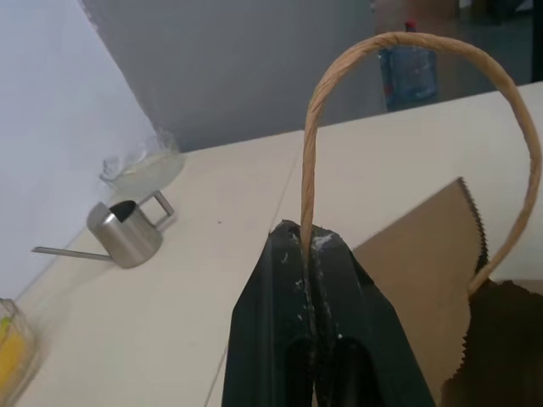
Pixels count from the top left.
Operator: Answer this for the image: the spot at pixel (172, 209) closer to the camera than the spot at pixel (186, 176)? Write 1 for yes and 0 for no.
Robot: 1
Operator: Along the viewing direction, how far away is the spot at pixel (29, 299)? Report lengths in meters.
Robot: 0.512 m
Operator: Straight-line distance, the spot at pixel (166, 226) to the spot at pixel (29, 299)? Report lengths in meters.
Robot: 0.237 m
